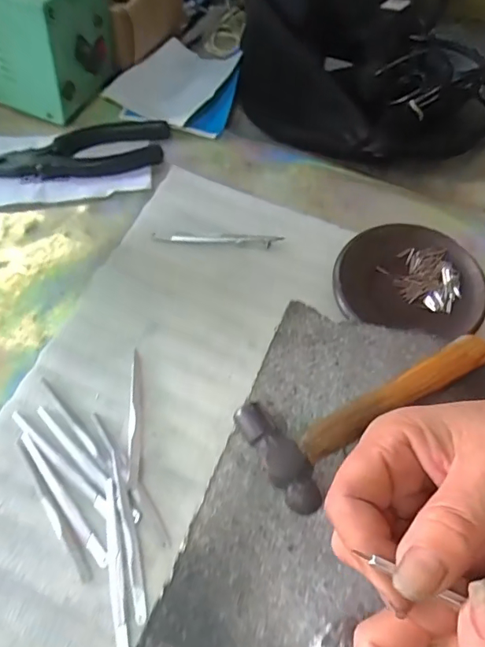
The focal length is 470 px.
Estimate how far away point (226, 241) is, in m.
0.39
